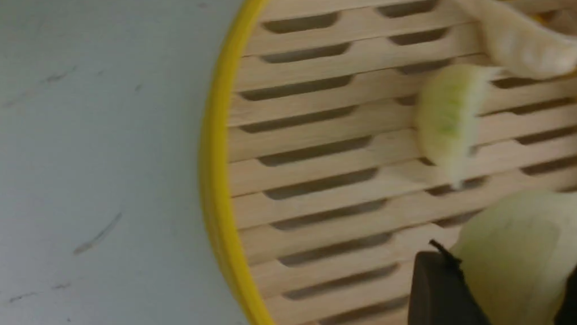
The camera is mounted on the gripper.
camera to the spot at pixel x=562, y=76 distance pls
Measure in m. The depth is 0.240 metres.
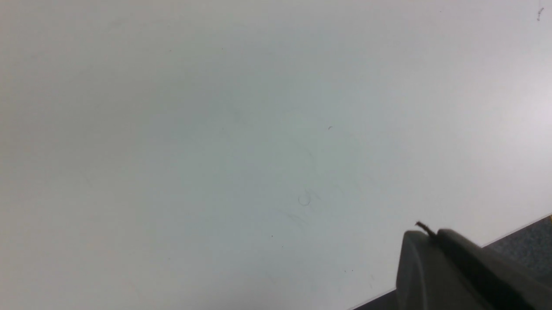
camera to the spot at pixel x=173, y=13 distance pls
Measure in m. The depth is 0.336 metres.
